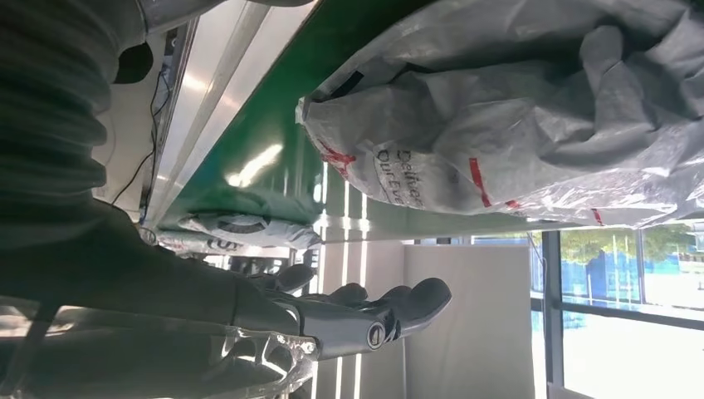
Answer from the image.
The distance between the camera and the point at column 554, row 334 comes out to 287 cm.
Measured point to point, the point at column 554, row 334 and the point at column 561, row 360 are 20 cm apart.
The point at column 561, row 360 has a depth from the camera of 282 cm.
